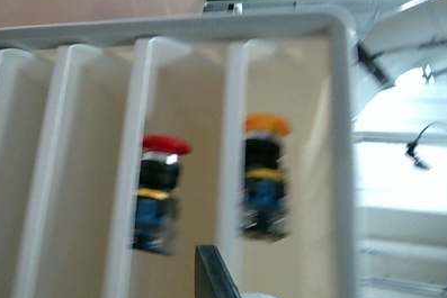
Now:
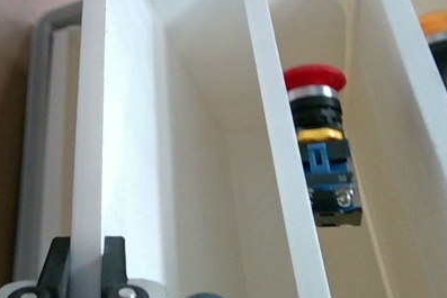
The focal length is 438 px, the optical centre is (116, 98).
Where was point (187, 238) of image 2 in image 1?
[54, 242]
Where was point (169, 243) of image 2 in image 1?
[33, 247]
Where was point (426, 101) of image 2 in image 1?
[227, 186]
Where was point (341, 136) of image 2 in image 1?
[167, 196]
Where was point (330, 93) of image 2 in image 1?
[173, 160]
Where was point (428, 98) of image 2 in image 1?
[229, 184]
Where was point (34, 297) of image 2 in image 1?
on the gripper
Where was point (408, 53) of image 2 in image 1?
[228, 146]
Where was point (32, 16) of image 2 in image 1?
out of view
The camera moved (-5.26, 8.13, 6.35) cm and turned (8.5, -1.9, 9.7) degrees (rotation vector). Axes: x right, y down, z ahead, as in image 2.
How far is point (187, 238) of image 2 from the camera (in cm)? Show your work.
Same point in image 1: (54, 242)
Lens distortion: small
Without the rotation = (54, 242) rotated by (-8.5, 1.9, -9.7) degrees = (98, 325)
Shift in x = 98 - 187 = -89 px
Pixels from centre = 98 - 116 = -18 px
Depth = (focal length * move right - pixels from centre * move ahead) / shift = (438 * (-5.26) - (-18) * 6.35) / (-89) = (-2303.88 - (-114.3)) / (-89) = -2189.58 / (-89) = 24.6 cm
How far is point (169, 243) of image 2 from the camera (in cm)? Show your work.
Same point in image 1: (33, 247)
Lens distortion: small
Without the rotation = (33, 247) rotated by (-8.5, 1.9, -9.7) degrees = (76, 334)
Shift in x = 76 - 169 = -93 px
Pixels from centre = 76 - 116 = -40 px
Depth = (focal length * move right - pixels from centre * move ahead) / shift = (438 * (-5.26) - (-40) * 6.35) / (-93) = (-2303.88 - (-254)) / (-93) = -2049.88 / (-93) = 22.0 cm
